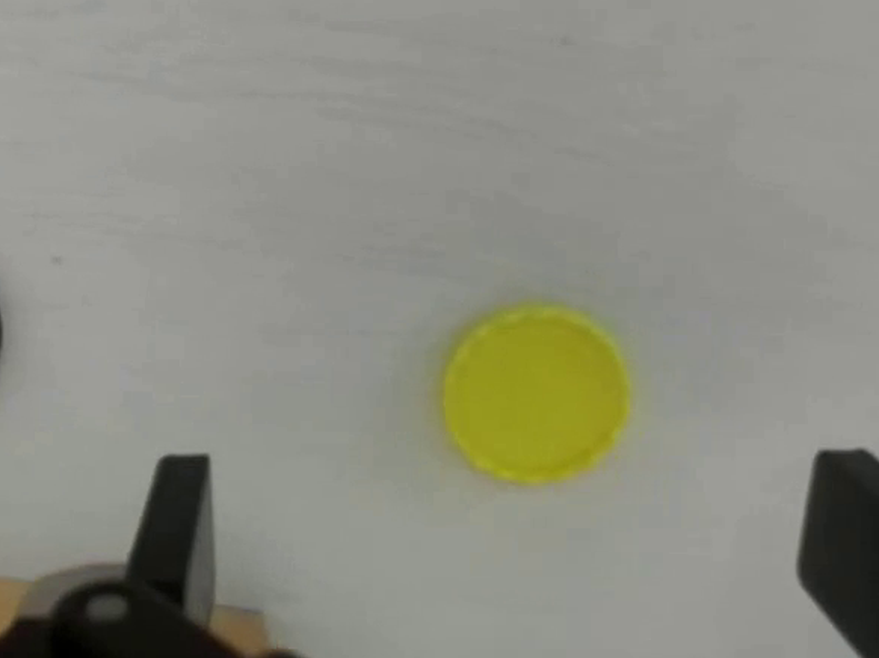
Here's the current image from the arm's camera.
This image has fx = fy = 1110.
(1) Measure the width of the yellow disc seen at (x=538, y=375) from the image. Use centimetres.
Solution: 3.1cm
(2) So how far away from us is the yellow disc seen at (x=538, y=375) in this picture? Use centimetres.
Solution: 19.0cm
